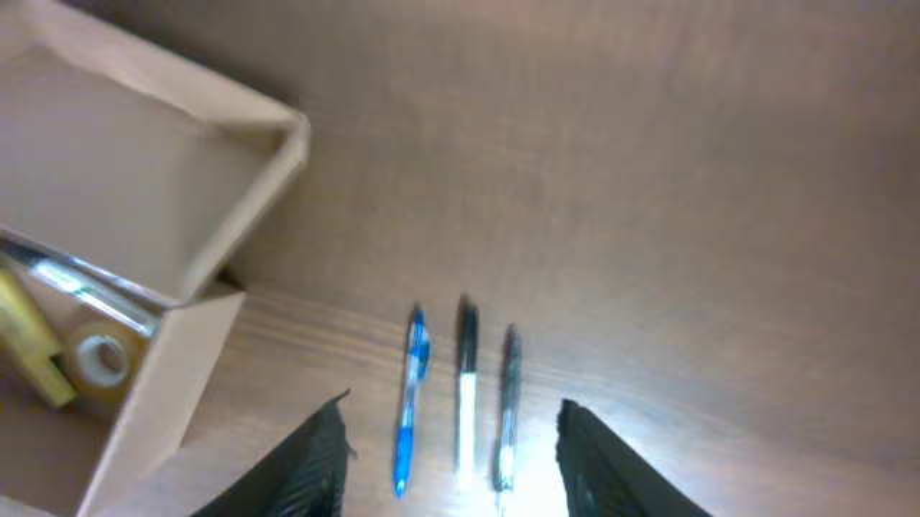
**Question:** What's the lateral misalignment of the tape roll at (104,346) relative to the jaws?
**Answer:** left by 0.259 m

**Question:** Does the TCP fall short of the tape roll at (104,346) after 0.4 m along its heading? True or false?
**Answer:** false

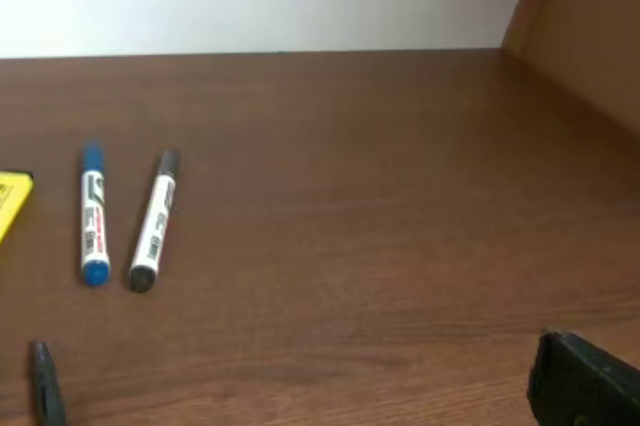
**Question:** What's the lateral misalignment of the blue-capped marker at (96,262) relative to the jaws?
**Answer:** left by 0.095 m

**Question:** Does the TCP fall short of the blue-capped marker at (96,262) after 0.29 m along its heading? True or false?
**Answer:** false

